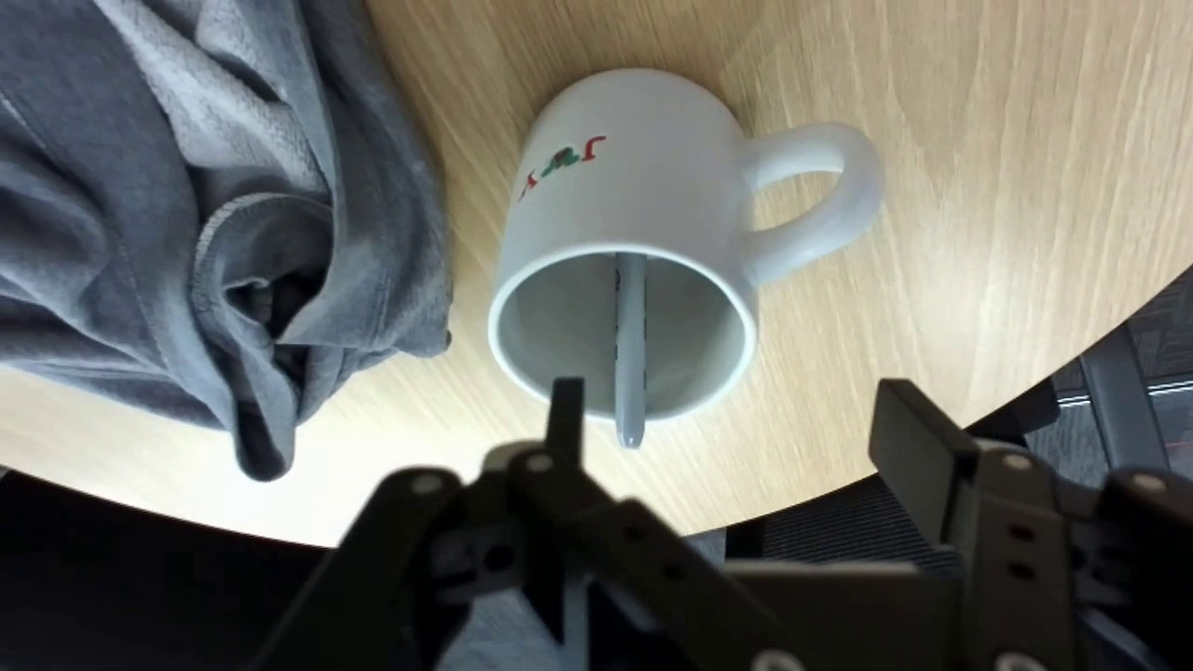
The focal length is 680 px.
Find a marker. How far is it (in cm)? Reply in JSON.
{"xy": [630, 346], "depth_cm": 24.7}
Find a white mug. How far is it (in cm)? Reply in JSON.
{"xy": [638, 177], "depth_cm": 21.7}
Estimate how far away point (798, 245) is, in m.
0.206
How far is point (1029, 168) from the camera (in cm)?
28.1
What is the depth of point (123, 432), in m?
0.480
